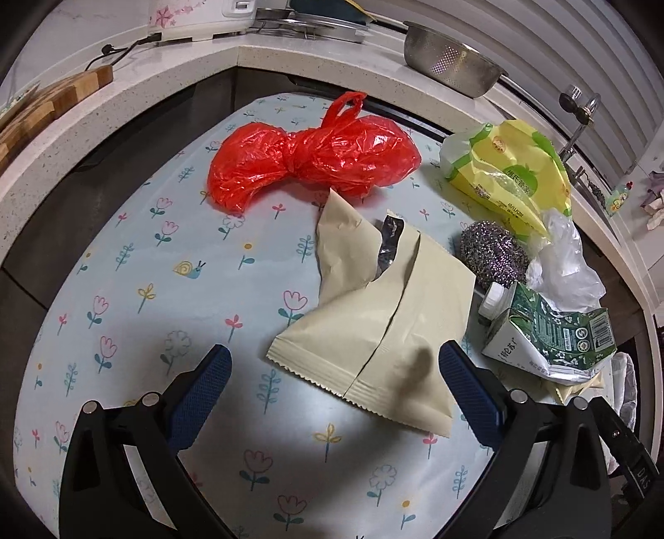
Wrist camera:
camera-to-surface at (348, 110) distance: 162mm
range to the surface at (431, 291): 138mm
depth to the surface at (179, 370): 113mm
